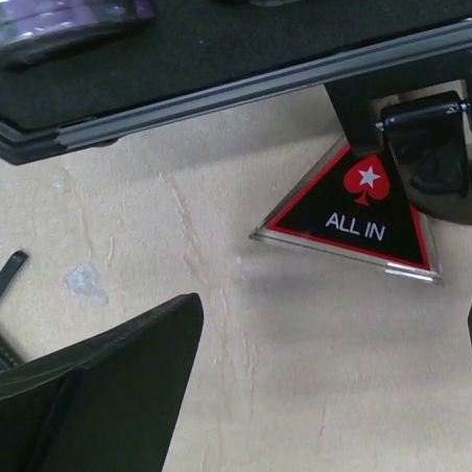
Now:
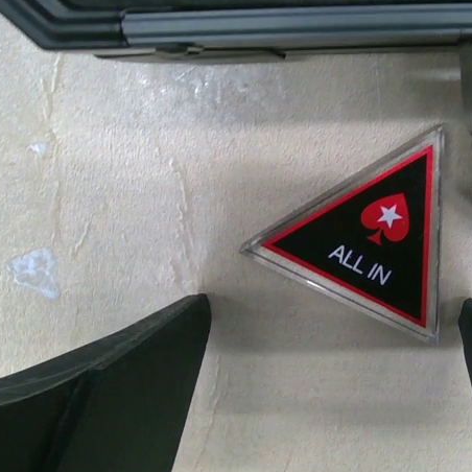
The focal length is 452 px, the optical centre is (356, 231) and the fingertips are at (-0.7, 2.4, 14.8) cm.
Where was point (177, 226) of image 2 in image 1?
[180, 227]
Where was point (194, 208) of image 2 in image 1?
[190, 209]
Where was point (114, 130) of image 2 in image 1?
[110, 157]
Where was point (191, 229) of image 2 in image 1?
[192, 227]
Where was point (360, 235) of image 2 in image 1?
[348, 201]
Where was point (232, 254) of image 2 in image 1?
[236, 241]
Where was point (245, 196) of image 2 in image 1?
[227, 191]
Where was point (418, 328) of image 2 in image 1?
[423, 272]
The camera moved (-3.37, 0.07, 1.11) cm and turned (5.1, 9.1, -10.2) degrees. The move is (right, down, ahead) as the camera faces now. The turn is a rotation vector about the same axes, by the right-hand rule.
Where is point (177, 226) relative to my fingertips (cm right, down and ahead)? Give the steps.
Match in image 1: (180, 227)
Lens distortion: small
Without the rotation = (180, 227) rotated by (-5.1, -9.1, 10.2) degrees = (92, 228)
Parallax in x = 92 - 177 = -85 px
Pixels from centre = 92 - 356 = -264 px
Depth = (focal length * move right - pixels from centre * move ahead) / parallax = (452 * (-3.37) - (-264) * 1.11) / (-85) = (-1523.24 - (-293.04)) / (-85) = -1230.2 / (-85) = 14.5 cm
Right of the camera = (x - centre x) * depth / focal length = (177 - 356) * 14.5 / 452 = -5.7 cm
Down from the camera = (y - centre y) * depth / focal length = (226 - 231) * 14.5 / 452 = -0.2 cm
From the fingertips = (right, down, depth) - fingertips = (-5.7, -0.2, 14.5) - (-0.7, 2.4, 14.8) = (-5.0, -2.6, -0.3) cm
Between the fingers? no
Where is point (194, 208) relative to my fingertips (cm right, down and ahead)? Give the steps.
Match in image 1: (190, 209)
Lens distortion: small
Without the rotation = (190, 209) rotated by (-5.1, -9.1, 10.2) degrees = (107, 211)
Parallax in x = 107 - 194 = -87 px
Pixels from centre = 107 - 356 = -249 px
Depth = (focal length * move right - pixels from centre * move ahead) / parallax = (452 * (-3.37) - (-249) * 1.11) / (-87) = (-1523.24 - (-276.39)) / (-87) = -1246.85 / (-87) = 14.3 cm
Right of the camera = (x - centre x) * depth / focal length = (194 - 356) * 14.3 / 452 = -5.1 cm
Down from the camera = (y - centre y) * depth / focal length = (208 - 231) * 14.3 / 452 = -0.7 cm
From the fingertips = (right, down, depth) - fingertips = (-5.1, -0.7, 14.3) - (-0.7, 2.4, 14.8) = (-4.4, -3.1, -0.5) cm
Between the fingers? no
